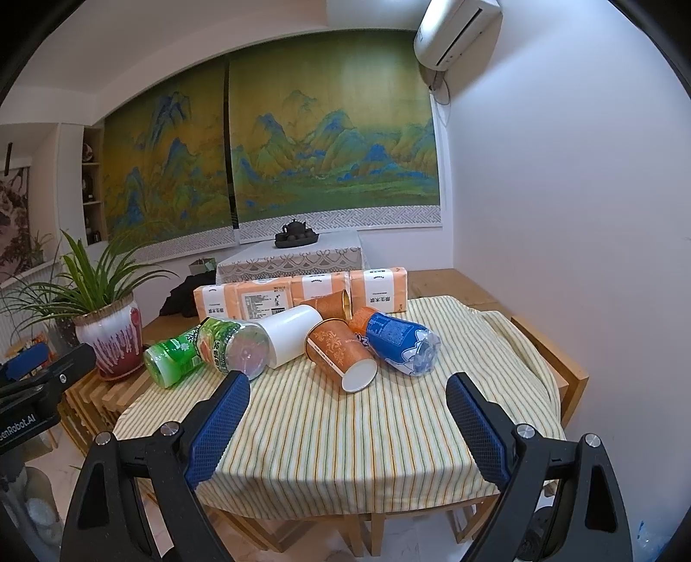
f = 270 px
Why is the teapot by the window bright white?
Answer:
The teapot by the window is not white; it is dark, nearly black.
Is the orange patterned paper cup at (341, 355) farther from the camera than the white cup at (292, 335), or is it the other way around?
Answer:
white cup
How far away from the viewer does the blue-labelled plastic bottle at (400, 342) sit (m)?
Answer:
0.324
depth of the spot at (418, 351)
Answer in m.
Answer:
0.309
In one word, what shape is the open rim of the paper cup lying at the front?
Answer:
Round
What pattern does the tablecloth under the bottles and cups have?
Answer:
Thin coloured stripes
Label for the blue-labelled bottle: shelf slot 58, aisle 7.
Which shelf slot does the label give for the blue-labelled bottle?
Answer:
The label says it goes in shelf slot 58.
